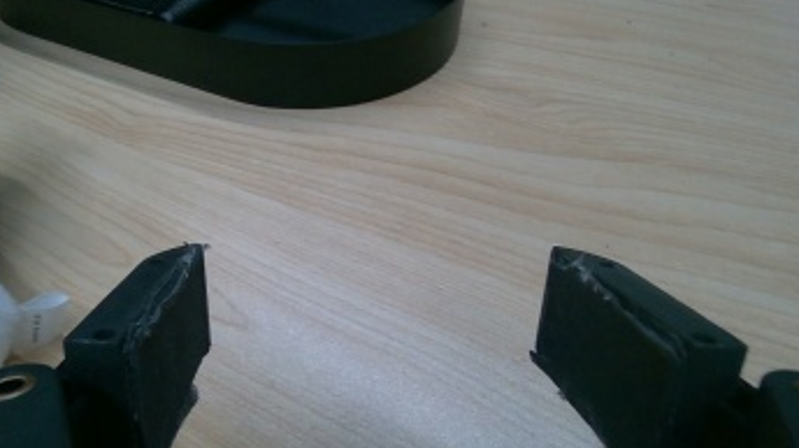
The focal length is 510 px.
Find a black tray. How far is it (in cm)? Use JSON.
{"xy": [279, 45], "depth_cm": 20.0}
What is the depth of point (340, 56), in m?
0.20
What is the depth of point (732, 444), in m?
0.06
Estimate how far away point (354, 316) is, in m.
0.15
